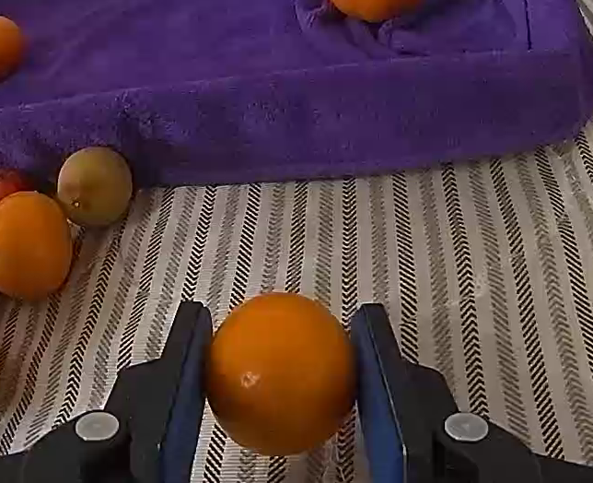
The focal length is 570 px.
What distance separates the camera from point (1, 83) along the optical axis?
0.888 feet

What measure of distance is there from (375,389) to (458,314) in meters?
0.058

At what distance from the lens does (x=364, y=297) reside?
15.4 centimetres

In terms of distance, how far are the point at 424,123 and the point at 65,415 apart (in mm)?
135

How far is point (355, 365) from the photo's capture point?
109 millimetres

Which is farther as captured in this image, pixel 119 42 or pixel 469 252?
pixel 119 42

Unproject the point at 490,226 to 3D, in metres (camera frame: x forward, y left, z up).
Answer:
(0.159, -0.056, 0.004)

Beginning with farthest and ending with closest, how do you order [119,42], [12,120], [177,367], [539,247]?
[119,42]
[12,120]
[539,247]
[177,367]

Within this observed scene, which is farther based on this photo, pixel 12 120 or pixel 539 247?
pixel 12 120

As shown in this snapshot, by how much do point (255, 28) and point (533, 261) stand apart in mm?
163

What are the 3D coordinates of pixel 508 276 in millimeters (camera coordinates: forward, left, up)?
(148, -58, -11)

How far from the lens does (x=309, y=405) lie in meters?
0.102

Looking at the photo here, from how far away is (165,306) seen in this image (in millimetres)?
166

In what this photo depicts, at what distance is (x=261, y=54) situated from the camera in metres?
0.229

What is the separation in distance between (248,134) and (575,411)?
123mm

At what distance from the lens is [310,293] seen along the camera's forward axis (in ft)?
0.519

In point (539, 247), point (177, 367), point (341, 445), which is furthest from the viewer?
point (539, 247)

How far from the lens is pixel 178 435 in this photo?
0.084m

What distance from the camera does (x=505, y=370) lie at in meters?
0.133

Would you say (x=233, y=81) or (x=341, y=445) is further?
(x=233, y=81)

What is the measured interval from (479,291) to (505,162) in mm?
50

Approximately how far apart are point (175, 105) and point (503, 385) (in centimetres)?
12.5

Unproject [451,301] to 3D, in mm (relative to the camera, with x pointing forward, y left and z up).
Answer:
(148, -41, -17)
